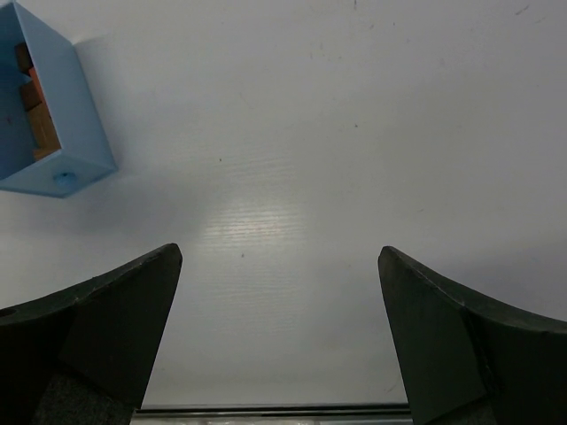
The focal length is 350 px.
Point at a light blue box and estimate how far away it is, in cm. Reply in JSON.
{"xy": [83, 161], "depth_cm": 32.2}
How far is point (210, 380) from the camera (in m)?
0.325
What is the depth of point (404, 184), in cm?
31.1
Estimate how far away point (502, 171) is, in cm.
29.7
